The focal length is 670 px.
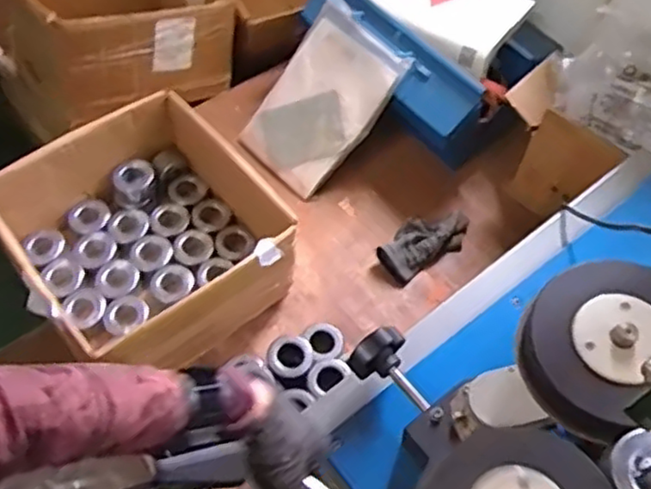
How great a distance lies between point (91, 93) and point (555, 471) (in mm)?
926

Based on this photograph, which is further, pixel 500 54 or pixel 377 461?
pixel 500 54

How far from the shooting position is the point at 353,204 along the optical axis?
1148 millimetres

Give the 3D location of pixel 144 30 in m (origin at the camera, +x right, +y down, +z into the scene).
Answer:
(-0.287, -0.338, 1.053)

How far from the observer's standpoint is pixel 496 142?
119.1cm

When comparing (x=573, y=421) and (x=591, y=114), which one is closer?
(x=573, y=421)

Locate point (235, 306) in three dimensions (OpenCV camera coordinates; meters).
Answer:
(-0.122, 0.084, 0.903)

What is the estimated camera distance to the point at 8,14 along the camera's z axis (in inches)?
52.95

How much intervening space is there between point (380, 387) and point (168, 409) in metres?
0.305

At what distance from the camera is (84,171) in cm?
98.0

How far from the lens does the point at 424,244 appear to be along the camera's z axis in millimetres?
1044

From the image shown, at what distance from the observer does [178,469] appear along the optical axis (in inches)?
19.75

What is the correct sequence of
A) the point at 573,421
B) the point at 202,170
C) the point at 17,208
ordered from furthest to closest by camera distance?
1. the point at 202,170
2. the point at 17,208
3. the point at 573,421

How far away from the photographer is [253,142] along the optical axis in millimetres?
1136

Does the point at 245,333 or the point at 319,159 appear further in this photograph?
the point at 319,159

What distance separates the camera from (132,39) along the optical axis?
41.49 inches

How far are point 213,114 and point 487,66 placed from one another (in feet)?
1.593

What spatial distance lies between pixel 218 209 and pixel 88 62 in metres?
0.314

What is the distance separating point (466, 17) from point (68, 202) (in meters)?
0.672

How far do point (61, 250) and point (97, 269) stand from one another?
0.065 metres

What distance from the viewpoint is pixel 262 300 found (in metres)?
0.950

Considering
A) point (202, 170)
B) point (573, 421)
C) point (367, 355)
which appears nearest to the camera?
point (573, 421)

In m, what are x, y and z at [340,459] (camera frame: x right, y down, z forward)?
(0.015, 0.228, 0.717)
